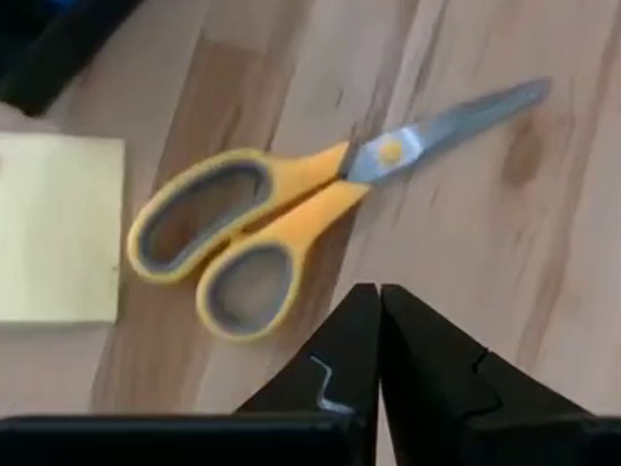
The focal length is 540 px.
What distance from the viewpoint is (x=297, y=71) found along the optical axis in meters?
0.231

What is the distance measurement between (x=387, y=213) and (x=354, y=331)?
0.157 m

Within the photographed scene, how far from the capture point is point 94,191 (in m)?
0.226

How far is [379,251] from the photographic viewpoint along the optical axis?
235 millimetres

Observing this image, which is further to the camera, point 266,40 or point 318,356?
point 266,40

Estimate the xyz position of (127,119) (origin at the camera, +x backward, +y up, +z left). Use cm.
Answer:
(-23.0, 4.8, 7.7)

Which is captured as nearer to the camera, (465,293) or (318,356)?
(318,356)

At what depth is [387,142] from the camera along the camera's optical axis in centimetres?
23.1

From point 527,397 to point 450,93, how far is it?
0.195m

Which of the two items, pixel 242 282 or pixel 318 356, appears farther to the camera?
pixel 242 282

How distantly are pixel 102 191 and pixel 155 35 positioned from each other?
0.070 meters

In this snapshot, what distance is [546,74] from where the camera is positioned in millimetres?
235

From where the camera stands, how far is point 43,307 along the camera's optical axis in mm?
226

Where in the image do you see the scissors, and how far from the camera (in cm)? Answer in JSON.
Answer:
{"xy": [295, 214], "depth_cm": 22.4}

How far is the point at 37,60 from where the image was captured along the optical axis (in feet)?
0.665

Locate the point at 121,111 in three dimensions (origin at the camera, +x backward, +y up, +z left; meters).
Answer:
(-0.229, 0.052, 0.080)

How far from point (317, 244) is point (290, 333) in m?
0.040

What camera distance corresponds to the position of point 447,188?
0.235 metres
